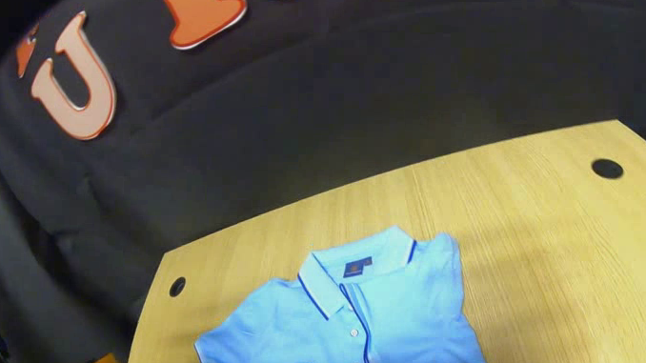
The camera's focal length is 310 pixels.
Along the camera's viewing axis, pixel (345, 39) is 35.8 cm out.
In this photo, of pixel (427, 342) and pixel (399, 166), the one closer to the camera is pixel (427, 342).
Of pixel (608, 137) and pixel (156, 294), the one farther from the camera is pixel (156, 294).
Pixel (291, 321) lies at a distance from pixel (608, 137) of about 63.3 cm.
Pixel (291, 321) has a depth from the camera of 36.7 cm.
The distance separating pixel (485, 106) and pixel (345, 39) is roughly 24.0 cm.
The z-distance from the camera to pixel (485, 106) is 41.9 cm.
